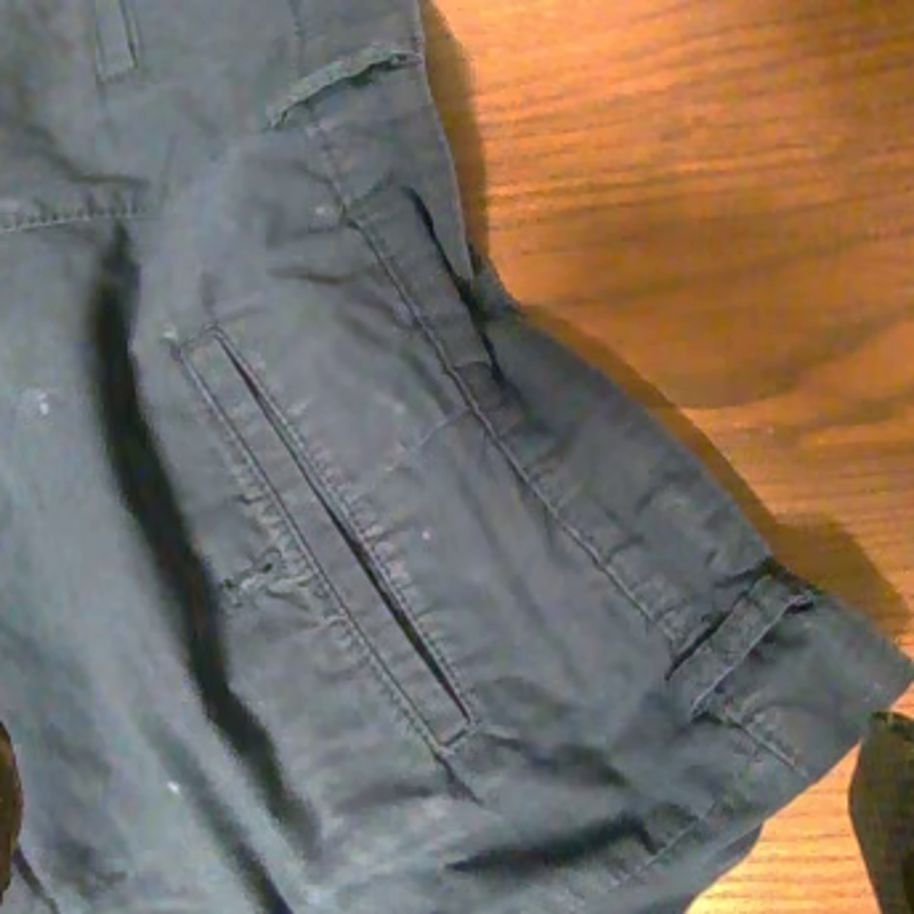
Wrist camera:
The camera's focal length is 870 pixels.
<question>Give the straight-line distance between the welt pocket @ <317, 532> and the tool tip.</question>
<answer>~0.083 m</answer>
